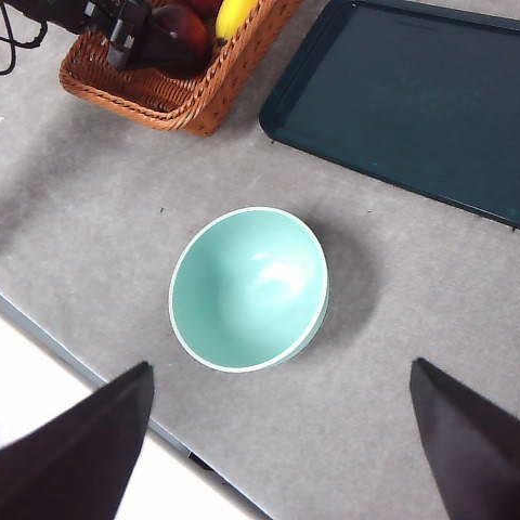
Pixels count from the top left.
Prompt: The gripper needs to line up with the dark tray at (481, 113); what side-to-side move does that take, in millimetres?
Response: Right by 153 millimetres

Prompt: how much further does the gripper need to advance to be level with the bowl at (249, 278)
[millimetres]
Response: 262 millimetres

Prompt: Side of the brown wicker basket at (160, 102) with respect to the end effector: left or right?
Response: Left

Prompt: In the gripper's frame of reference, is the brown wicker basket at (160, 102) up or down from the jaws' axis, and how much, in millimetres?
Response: Up by 40 millimetres

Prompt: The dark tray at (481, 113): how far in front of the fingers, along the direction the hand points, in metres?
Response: 0.287 metres

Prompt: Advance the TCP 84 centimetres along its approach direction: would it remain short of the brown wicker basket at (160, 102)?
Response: No

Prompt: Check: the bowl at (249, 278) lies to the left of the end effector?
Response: Yes

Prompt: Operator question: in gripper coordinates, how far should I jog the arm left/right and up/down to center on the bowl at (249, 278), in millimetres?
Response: Left by 27 millimetres, then down by 88 millimetres

